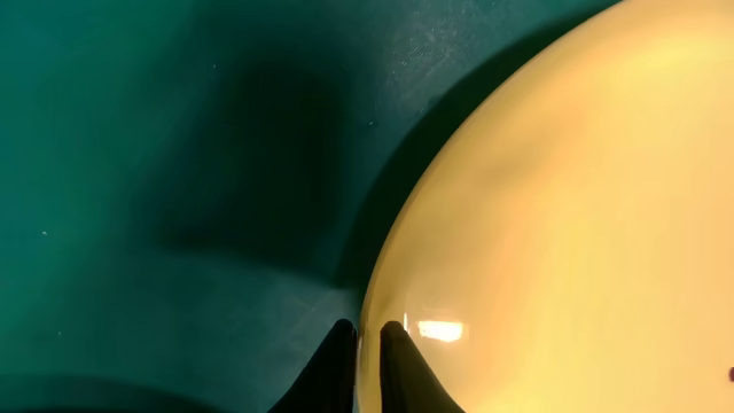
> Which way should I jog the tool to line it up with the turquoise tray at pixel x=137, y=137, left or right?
Left
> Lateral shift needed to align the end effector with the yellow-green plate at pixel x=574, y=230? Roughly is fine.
6 cm right
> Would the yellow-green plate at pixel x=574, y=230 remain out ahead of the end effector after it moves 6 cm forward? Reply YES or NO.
NO
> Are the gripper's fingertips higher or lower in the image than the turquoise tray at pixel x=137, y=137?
Lower
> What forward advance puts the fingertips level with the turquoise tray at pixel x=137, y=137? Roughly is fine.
~2 cm
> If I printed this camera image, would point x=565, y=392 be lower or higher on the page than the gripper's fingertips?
Lower
